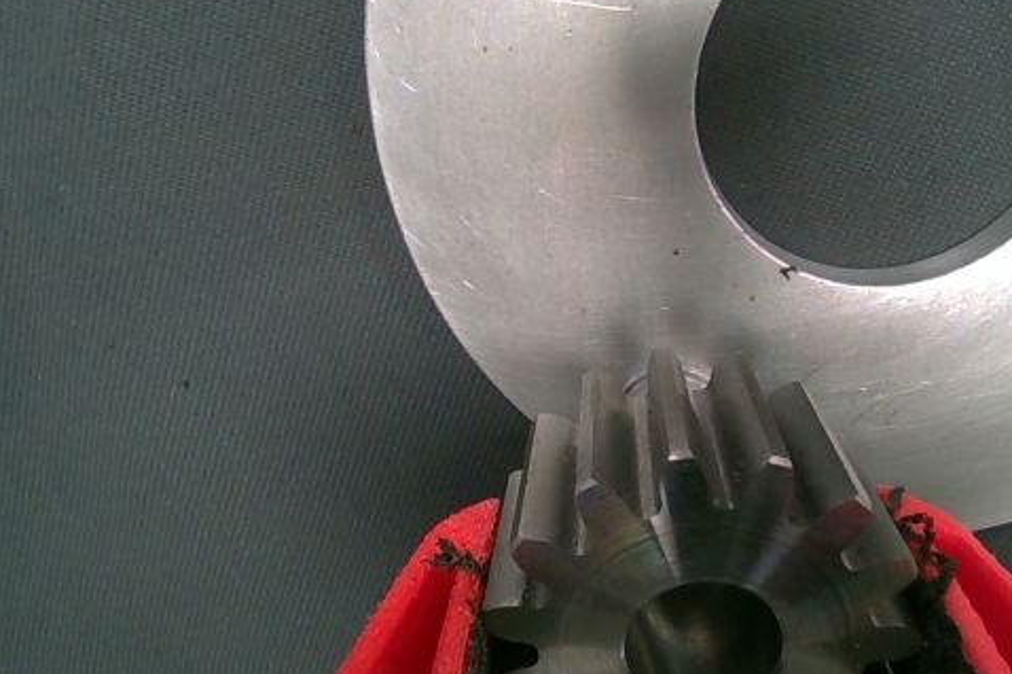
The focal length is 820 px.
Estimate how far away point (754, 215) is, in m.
0.115
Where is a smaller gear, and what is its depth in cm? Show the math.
Location: (691, 609)
Opposite edges: (492, 561), (900, 591)
Apparent size = sqrt((900 - 492)^2 + (591 - 561)^2) = 409 px
Actual size ≈ 3.9 cm
Depth = focal length * actual size / apparent size = 820 * 3.9 / 409 = 7.8 cm
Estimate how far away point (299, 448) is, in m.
0.135
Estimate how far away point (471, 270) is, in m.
0.115
